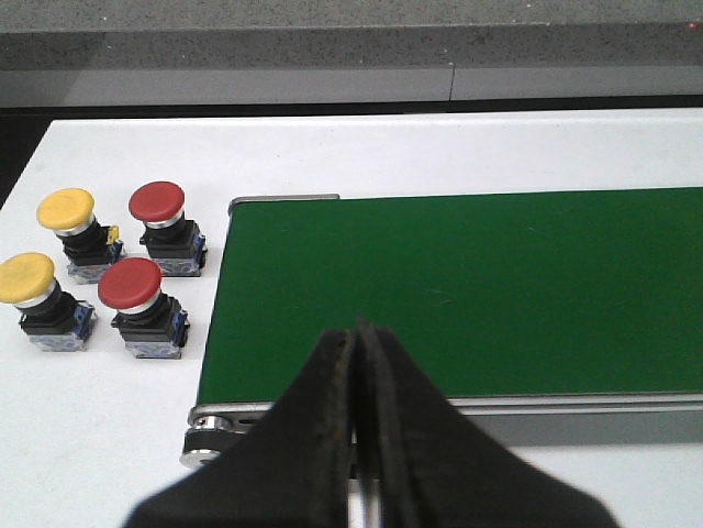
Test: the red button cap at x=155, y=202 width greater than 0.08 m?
No.
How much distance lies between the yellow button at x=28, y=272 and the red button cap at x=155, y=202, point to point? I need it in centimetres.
8.8 cm or so.
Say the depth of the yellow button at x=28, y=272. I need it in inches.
I'd estimate 13.3 in.
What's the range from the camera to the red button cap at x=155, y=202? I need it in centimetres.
Its depth is about 37.7 cm.
